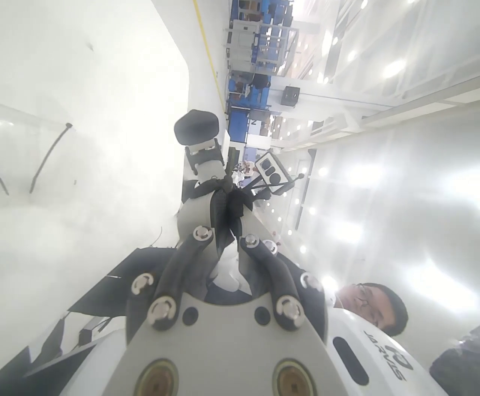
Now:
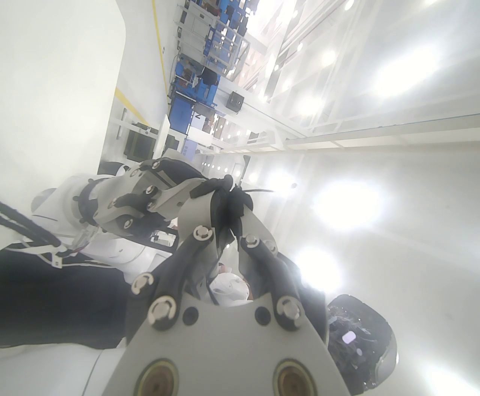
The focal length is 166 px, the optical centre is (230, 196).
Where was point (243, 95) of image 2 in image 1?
[298, 86]
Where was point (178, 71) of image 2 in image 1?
[231, 87]
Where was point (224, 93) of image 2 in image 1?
[277, 91]
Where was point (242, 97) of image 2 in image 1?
[297, 88]
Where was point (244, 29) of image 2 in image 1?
[289, 18]
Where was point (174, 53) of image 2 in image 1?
[226, 73]
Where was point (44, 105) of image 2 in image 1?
[146, 144]
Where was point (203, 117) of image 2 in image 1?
[259, 122]
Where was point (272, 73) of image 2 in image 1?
[330, 49]
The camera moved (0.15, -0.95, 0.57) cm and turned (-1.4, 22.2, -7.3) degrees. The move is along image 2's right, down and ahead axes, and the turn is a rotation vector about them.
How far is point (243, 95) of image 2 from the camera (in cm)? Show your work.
In image 1: (298, 86)
Lens distortion: small
Corrected for the turn = (298, 86) rotated by (1.4, -22.2, 7.3) degrees = (243, 95)
Shift in x = 243 - 243 = 0 px, too small to triangulate
Depth ≈ 570.9 cm
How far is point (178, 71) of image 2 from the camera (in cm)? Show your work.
In image 1: (231, 87)
Lens distortion: small
Corrected for the turn = (231, 87) rotated by (1.4, -22.2, 7.3) degrees = (179, 71)
Shift in x = 179 - 178 = 1 px, too small to triangulate
Depth ≈ 474.6 cm
